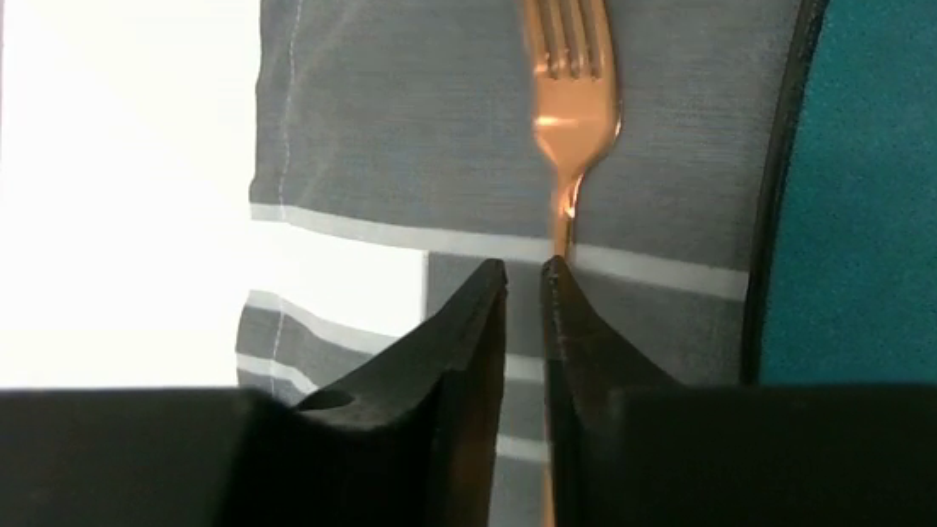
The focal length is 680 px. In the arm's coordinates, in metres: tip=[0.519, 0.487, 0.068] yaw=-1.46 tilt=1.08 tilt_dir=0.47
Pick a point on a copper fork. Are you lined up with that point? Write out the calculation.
Copper fork: at (565, 97)
Where the gripper would land if it went straight down: (539, 271)
Error right in the picture: about 0.009 m
Error up in the picture: about 0.039 m
Picture right, in the arm's axes = (cos(yaw), sin(yaw)) = (cos(-1.46), sin(-1.46)) = (0.111, -0.994)
Picture up, in the arm's axes = (-sin(yaw), cos(yaw)) = (0.994, 0.111)
Move = error right * picture right + error up * picture up = 0.009 * (0.111, -0.994) + 0.039 * (0.994, 0.111) = (0.040, -0.005) m
Target = tip + move = (0.519, 0.487) + (0.040, -0.005) = (0.559, 0.482) m
Distance to move = sqrt(0.040^2 + (-0.005)^2) = 0.040 m
Lined up (within 0.02 m)? 0.040 >= 0.02, so no
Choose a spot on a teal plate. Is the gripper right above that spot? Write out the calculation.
Teal plate: at (936, 199)
Where the gripper would land if it went straight down: (539, 271)
Error right in the picture: about 0.081 m
Error up in the picture: about 0.012 m
Picture right, in the arm's axes = (cos(yaw), sin(yaw)) = (cos(-1.46), sin(-1.46)) = (0.111, -0.994)
Picture up, in the arm's axes = (-sin(yaw), cos(yaw)) = (0.994, 0.111)
Move = error right * picture right + error up * picture up = 0.081 * (0.111, -0.994) + 0.012 * (0.994, 0.111) = (0.021, -0.079) m
Target = tip + move = (0.519, 0.487) + (0.021, -0.079) = (0.540, 0.408) m
Distance to move = sqrt(0.021^2 + (-0.079)^2) = 0.082 m
Lined up (within 0.02 m)? 0.082 >= 0.02, so no
